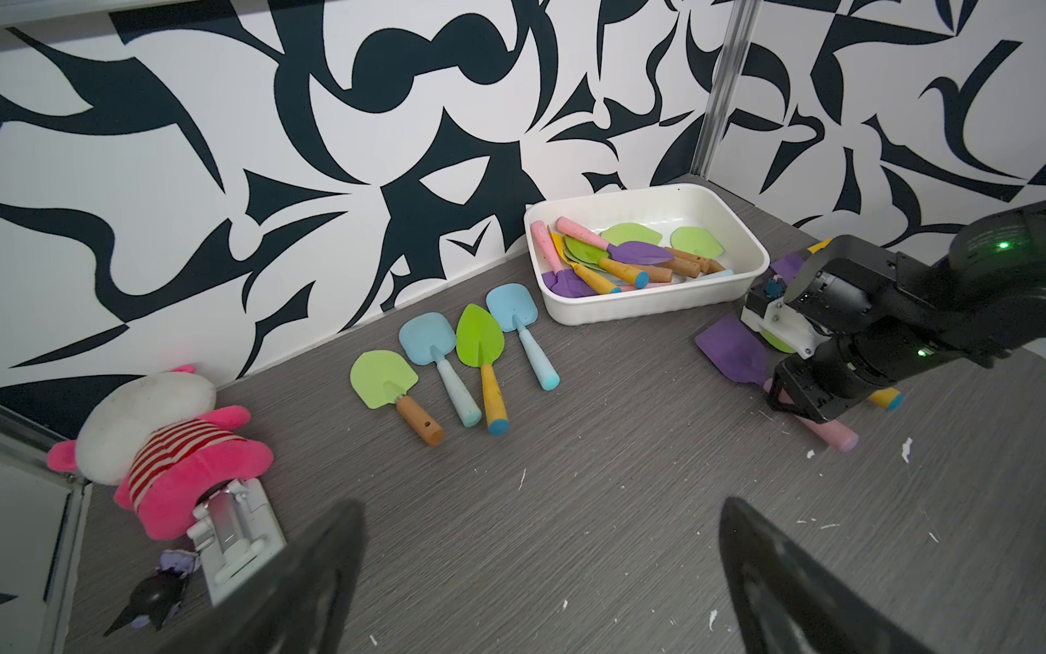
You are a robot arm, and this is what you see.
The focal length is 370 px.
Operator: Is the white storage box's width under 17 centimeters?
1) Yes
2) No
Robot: 2)
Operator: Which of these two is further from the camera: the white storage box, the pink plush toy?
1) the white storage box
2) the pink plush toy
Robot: 1)
